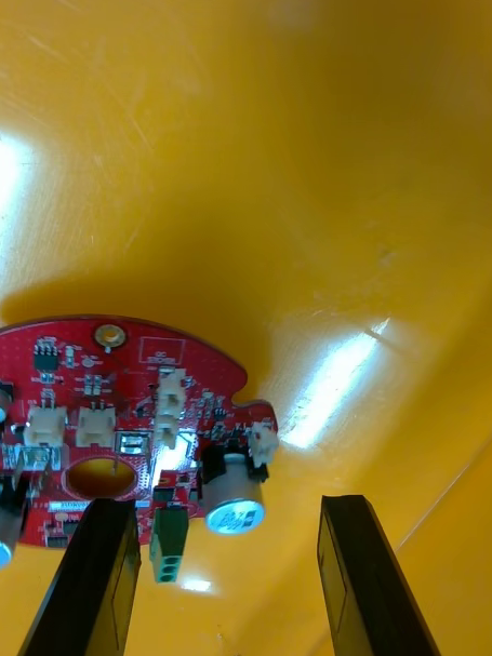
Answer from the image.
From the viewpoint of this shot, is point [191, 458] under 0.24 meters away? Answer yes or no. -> yes
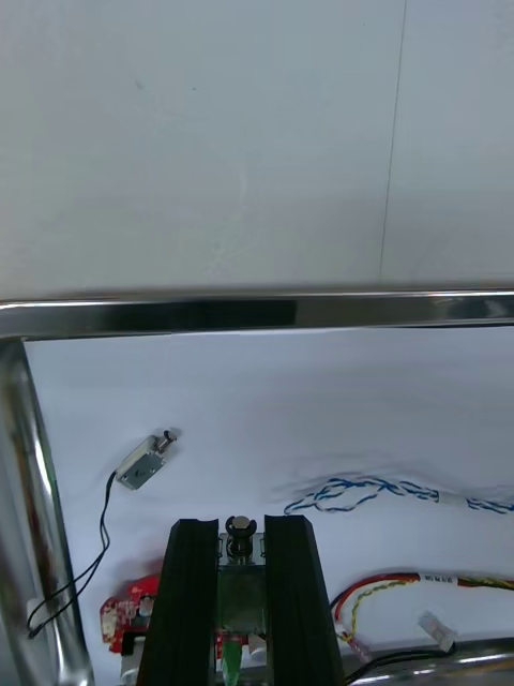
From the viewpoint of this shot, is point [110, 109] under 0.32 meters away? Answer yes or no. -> yes
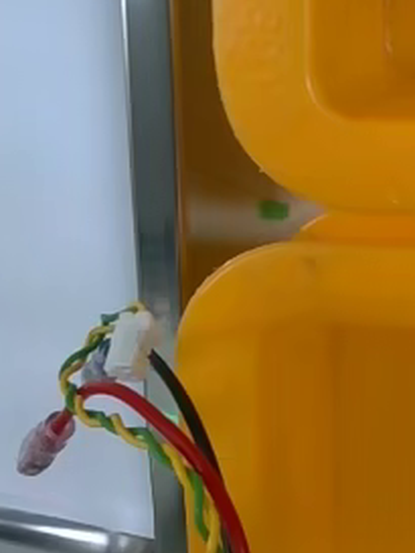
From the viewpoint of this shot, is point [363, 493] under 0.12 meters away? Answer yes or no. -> no
